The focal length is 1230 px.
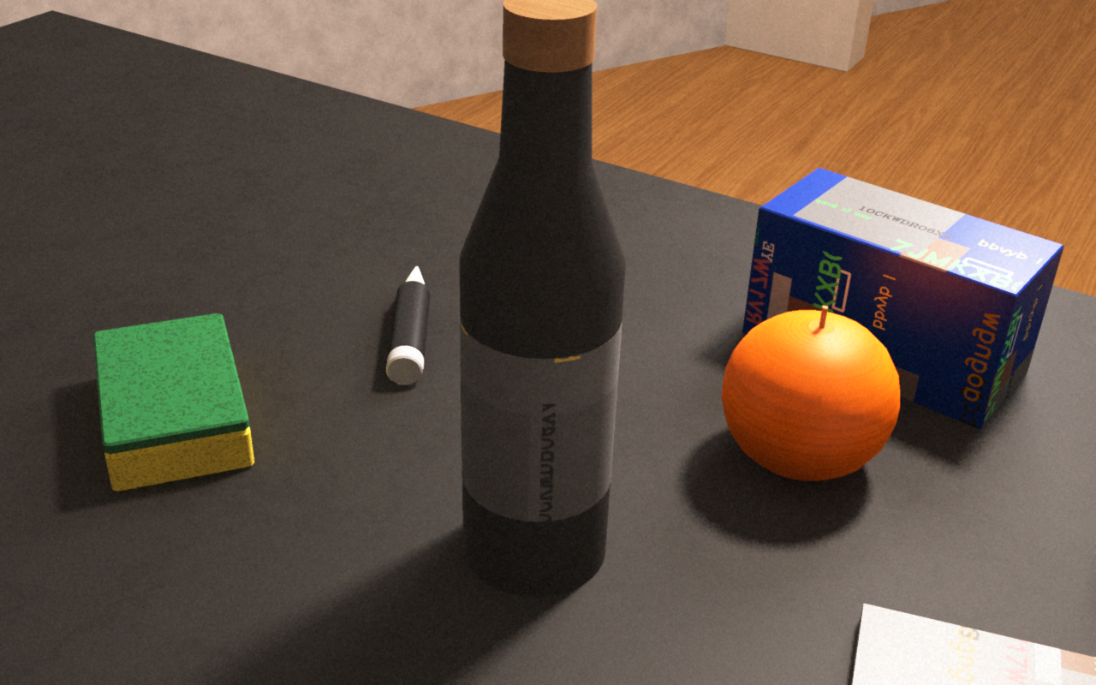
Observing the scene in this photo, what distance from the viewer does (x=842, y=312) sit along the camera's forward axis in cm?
61.7

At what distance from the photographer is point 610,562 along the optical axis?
0.51 m

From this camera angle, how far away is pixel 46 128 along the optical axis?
2.836 feet

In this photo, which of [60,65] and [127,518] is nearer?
[127,518]

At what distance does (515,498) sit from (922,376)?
9.55 inches

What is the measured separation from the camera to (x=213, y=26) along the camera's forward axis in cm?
281.8

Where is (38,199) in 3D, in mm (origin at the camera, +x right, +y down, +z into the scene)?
(-319, -89, 772)

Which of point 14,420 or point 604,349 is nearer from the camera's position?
point 604,349

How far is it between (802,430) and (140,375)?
0.30 meters

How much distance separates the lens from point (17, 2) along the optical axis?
257.2 centimetres

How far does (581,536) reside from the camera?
484 mm

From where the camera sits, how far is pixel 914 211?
24.48 inches

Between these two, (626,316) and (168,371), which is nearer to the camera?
(168,371)

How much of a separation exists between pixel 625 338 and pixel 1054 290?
0.849 feet

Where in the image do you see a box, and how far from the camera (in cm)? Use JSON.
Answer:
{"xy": [908, 285], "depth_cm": 58.7}

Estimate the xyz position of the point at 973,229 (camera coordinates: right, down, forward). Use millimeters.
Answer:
(210, -55, 607)

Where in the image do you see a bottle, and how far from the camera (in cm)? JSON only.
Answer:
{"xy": [540, 320], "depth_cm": 42.2}

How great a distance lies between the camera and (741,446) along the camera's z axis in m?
0.55

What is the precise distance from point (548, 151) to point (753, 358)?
6.79 inches
